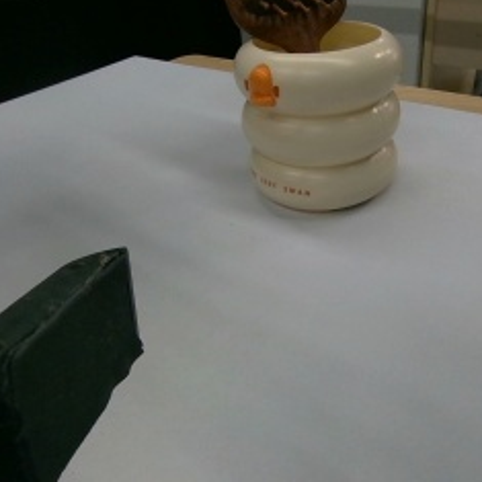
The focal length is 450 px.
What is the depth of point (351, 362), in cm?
20.0
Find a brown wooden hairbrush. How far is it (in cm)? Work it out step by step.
Position in the image: (286, 17)
Edges: (236, 21), (337, 21)
Size in pixels = 337 - 236 = 101 px
Real size ≈ 6.3 cm
Distance = focal length * real size / size in pixels = 450 * 6.3 / 101 = 28.1 cm
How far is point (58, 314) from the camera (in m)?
0.065
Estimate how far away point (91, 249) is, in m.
0.280
